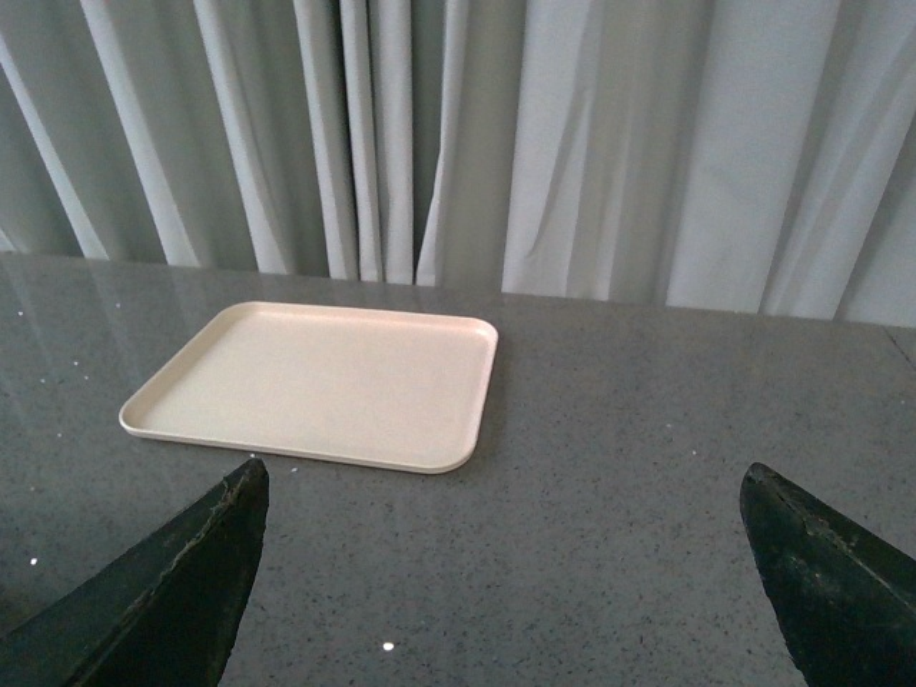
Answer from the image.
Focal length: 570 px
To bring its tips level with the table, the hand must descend 24.0 centimeters.
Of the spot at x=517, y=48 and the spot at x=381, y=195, the spot at x=517, y=48 is higher.
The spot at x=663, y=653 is 0.0 centimeters above the table.
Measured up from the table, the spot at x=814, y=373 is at 0.0 centimeters.
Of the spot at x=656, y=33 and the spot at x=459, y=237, the spot at x=656, y=33 is higher.
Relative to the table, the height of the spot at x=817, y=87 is 24.2 centimeters.
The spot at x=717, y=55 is 26.4 centimeters above the table.
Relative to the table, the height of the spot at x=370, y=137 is 17.9 centimeters.
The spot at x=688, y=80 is 24.1 centimeters above the table.
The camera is 31.3 centimeters above the table.
